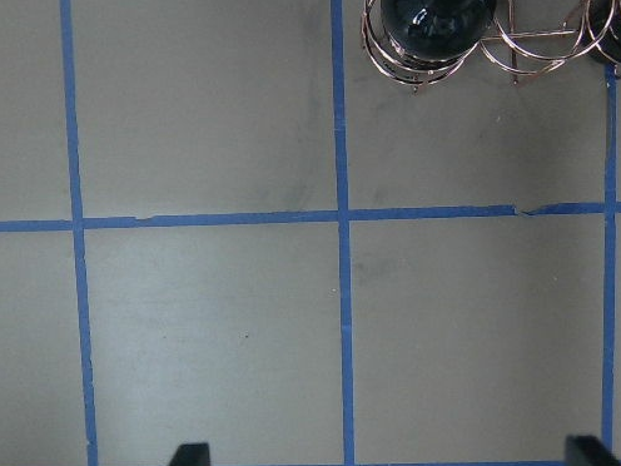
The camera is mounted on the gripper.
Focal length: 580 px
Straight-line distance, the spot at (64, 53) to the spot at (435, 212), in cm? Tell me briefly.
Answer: 36.5 cm
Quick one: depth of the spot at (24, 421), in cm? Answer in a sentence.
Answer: That's 57.2 cm.
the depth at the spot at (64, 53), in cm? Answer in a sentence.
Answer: I'd estimate 53.8 cm.
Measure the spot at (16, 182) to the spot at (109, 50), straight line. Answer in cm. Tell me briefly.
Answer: Approximately 14.9 cm.
